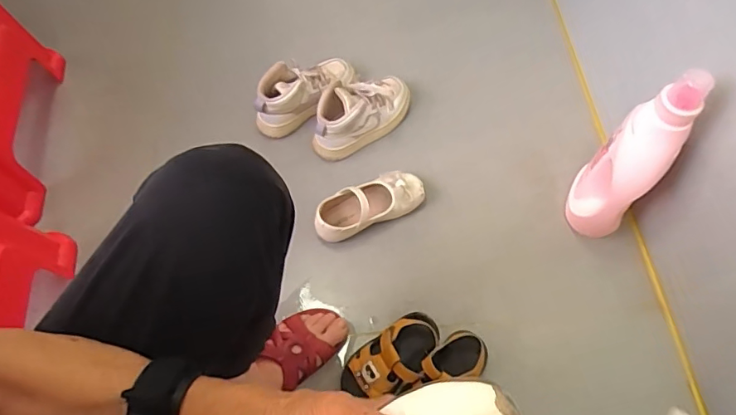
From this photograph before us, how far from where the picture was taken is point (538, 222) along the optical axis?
2.731 ft

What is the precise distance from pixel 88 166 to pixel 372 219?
0.482m

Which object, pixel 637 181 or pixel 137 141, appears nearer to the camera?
pixel 637 181

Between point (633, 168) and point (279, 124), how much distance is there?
1.826 feet

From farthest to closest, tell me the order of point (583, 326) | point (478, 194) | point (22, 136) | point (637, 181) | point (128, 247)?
point (22, 136) > point (478, 194) > point (583, 326) > point (637, 181) > point (128, 247)

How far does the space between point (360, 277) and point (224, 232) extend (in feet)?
1.371

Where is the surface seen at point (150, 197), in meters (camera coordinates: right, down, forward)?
(-0.158, -0.007, 0.365)

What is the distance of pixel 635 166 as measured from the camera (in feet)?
2.119

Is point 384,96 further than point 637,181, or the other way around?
point 384,96

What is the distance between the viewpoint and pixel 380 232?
80.9 cm

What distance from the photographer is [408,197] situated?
795 millimetres

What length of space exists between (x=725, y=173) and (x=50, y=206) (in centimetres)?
98.1

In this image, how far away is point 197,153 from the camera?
0.373 meters

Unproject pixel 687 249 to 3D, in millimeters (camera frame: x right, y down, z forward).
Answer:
(439, 57, 688)

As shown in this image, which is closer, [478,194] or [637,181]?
[637,181]

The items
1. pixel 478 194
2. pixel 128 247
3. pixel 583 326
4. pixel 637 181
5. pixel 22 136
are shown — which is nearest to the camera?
pixel 128 247

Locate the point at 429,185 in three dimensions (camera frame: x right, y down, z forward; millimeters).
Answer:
(103, -37, 836)

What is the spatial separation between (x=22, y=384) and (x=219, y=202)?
0.560ft

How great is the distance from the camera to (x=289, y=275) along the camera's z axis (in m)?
0.779

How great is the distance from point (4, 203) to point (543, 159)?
87.2 centimetres

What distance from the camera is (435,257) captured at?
2.587ft

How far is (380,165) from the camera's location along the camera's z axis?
2.785 feet

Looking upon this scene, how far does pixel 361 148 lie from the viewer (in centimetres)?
87.6
